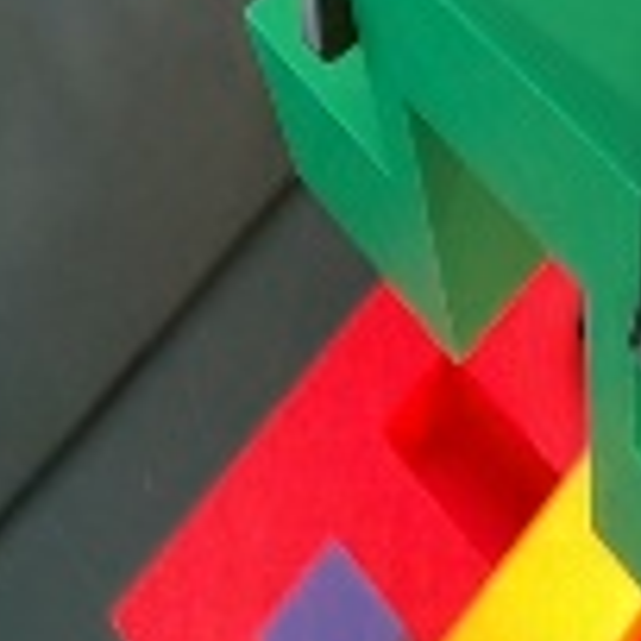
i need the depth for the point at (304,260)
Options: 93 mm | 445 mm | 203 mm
445 mm
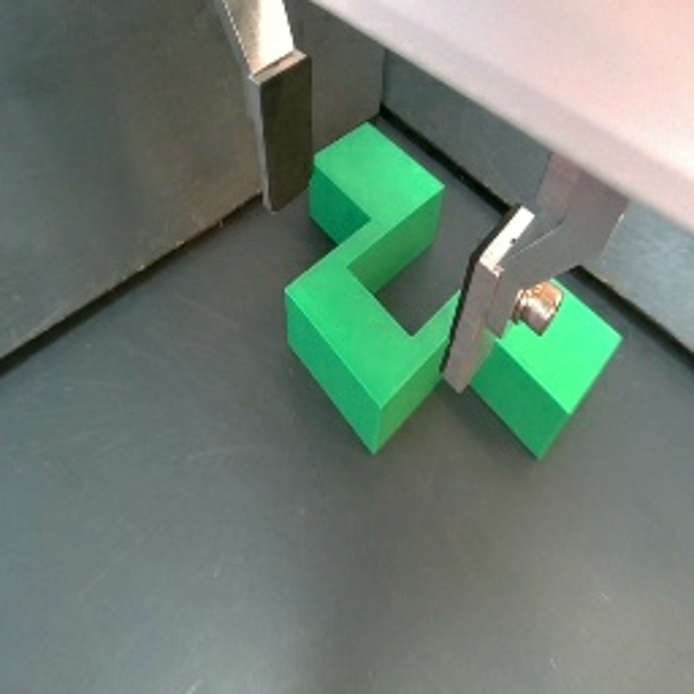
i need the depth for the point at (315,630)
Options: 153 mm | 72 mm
153 mm
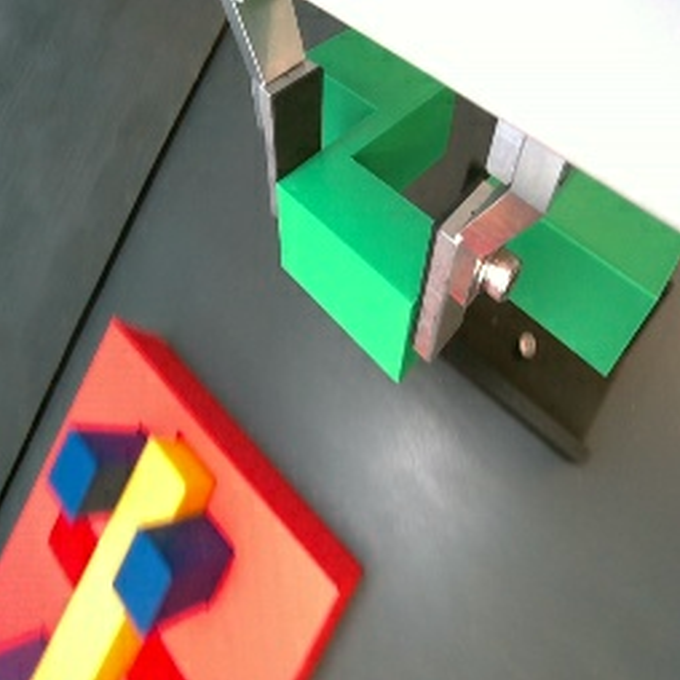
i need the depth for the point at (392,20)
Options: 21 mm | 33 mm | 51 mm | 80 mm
80 mm
